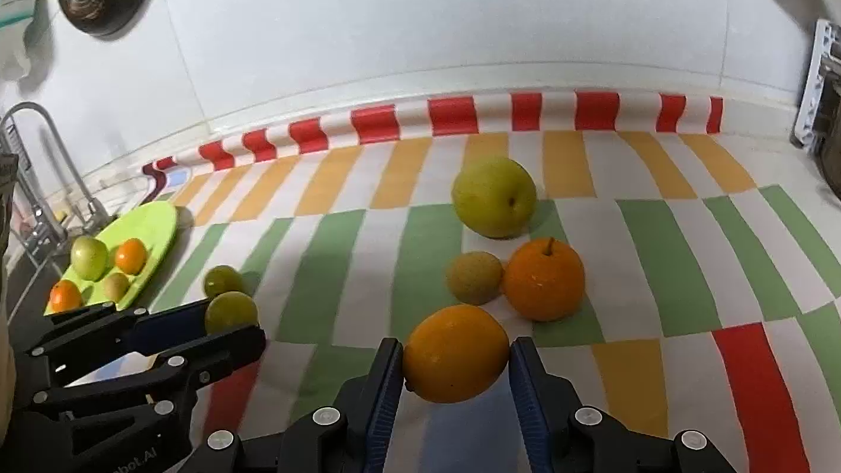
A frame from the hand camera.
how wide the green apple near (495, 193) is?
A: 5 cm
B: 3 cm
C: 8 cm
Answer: A
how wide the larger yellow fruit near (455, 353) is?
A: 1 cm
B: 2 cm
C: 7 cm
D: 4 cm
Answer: D
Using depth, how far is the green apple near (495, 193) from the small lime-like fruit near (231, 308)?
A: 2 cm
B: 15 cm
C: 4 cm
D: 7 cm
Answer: B
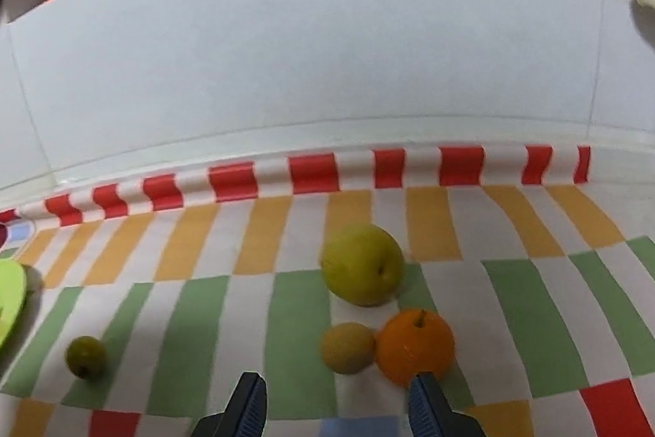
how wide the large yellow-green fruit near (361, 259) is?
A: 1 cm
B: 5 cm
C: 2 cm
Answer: B
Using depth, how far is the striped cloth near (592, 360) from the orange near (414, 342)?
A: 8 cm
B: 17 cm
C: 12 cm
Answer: C
